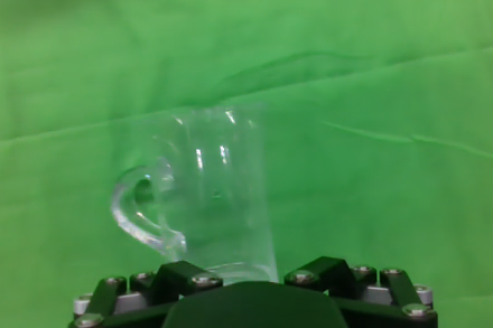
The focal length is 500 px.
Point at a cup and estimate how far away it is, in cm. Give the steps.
Position in the image: (189, 208)
Edges: (111, 208), (263, 192)
Size in the image = sqrt((263 - 111)**2 + (208 - 192)**2) = 153 px
Actual size ~ 11.3 cm
Distance = focal length * actual size / size in the image = 500 * 11.3 / 153 = 36.9 cm
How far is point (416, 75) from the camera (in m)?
0.369
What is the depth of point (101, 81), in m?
0.377
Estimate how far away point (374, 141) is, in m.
0.369
